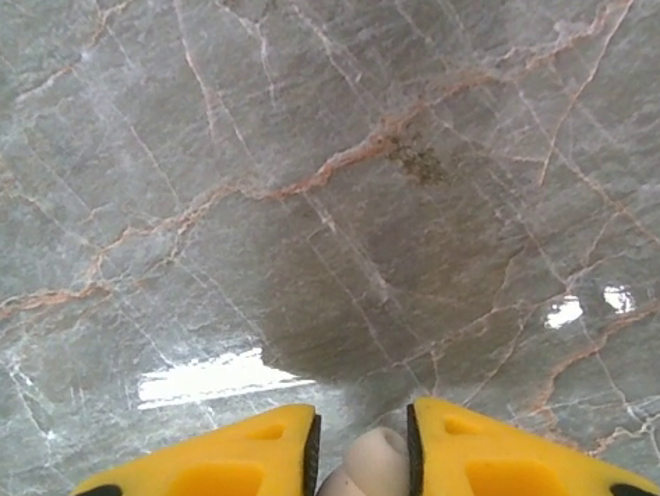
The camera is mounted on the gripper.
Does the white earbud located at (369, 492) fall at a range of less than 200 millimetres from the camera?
Yes
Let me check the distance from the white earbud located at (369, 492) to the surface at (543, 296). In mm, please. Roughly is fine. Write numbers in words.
Forty-five millimetres
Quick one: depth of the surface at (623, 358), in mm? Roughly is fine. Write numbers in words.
Ninety-seven millimetres
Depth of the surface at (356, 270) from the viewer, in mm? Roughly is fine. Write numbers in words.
Ninety-eight millimetres
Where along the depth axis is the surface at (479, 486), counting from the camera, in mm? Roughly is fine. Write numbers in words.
Seventy millimetres
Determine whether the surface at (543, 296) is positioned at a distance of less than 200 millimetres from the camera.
Yes
